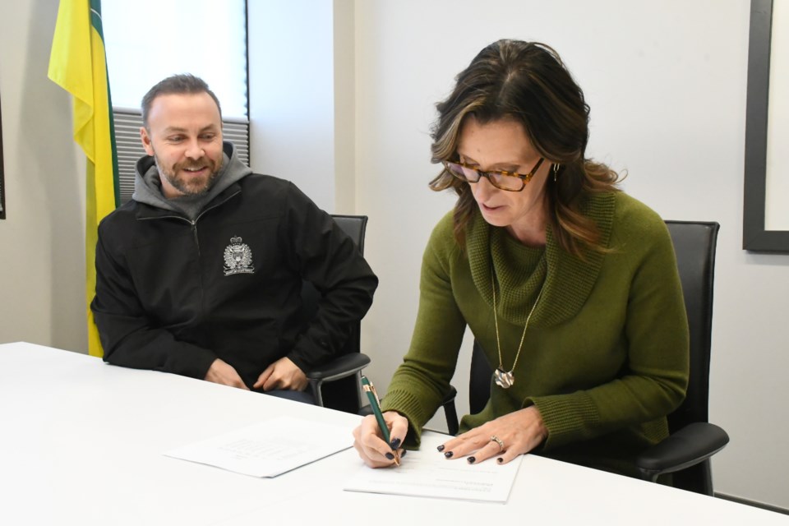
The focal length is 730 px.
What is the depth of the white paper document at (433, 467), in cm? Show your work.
Edges: (353, 474), (513, 486)
Physical size ≈ 23.7 cm
Size in the image = √((513 - 353)² + (486 - 474)²) = 160 px
Distance = focal length × physical size / size in the image = 730 × 23.7 / 160 = 108.1 cm
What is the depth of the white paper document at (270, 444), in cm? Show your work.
Edges: (165, 454), (351, 440)
Physical size ≈ 31.0 cm
Size in the image = √((351 - 165)² + (454 - 440)²) = 187 px
Distance = focal length × physical size / size in the image = 730 × 31.0 / 187 = 121.0 cm
